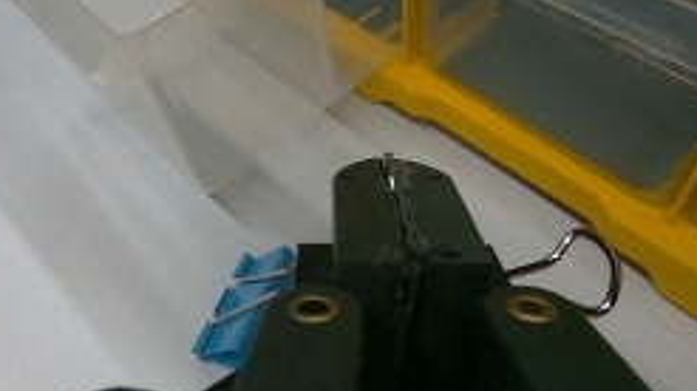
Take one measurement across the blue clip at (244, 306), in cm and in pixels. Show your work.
Real size ≈ 4.5 cm
Endpoints: (209, 361), (283, 247)
Size in the image = √((283 − 209)² + (361 − 247)²) = 136 px
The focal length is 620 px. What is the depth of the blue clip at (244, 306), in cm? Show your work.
Distance from the camera = focal length × real size / size in the image = 620 × 4.5 / 136 = 20.5 cm
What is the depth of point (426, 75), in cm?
26.5
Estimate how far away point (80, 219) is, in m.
0.259
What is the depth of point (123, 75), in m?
0.175
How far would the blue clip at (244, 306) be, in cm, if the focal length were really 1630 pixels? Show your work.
Distance from the camera = focal length × real size / size in the image = 1630 × 4.5 / 136 = 53.9 cm
